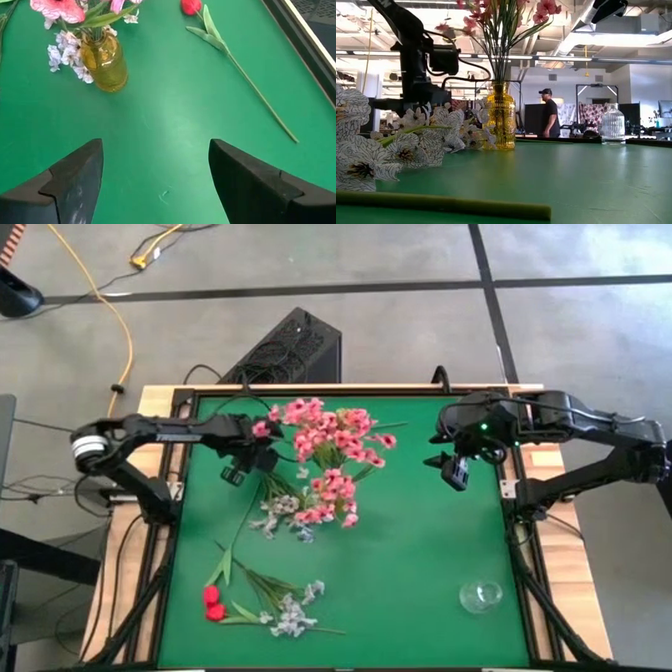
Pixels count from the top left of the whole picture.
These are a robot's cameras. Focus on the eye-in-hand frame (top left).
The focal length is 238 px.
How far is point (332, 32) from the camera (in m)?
0.742
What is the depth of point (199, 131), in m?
0.392
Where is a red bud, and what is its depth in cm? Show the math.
Location: (191, 3)
Endpoints: (180, 5), (201, 5)
Span in pixels = 201 − 180 = 21 px
Physical span ≈ 3.9 cm
Depth = focal length × physical span / span in pixels = 238 × 3.9 / 21 = 44.2 cm
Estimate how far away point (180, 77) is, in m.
0.426
